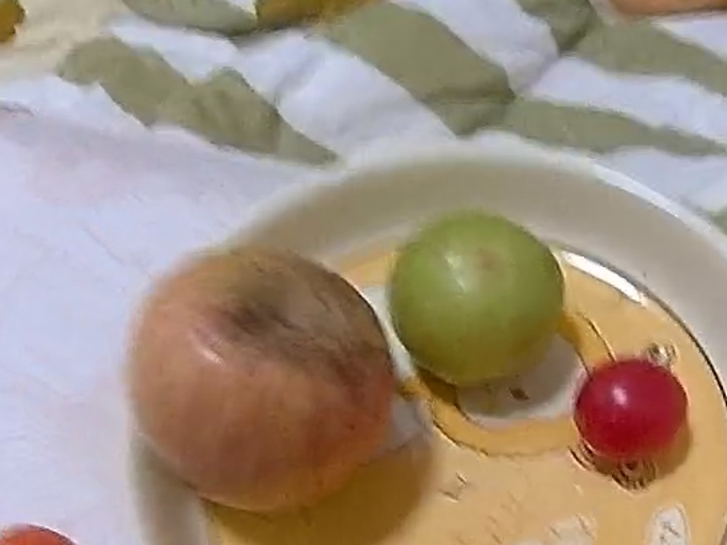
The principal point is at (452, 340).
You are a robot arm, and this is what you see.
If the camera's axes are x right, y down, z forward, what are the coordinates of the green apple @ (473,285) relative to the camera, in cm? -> 0.4, -1.9, 22.4
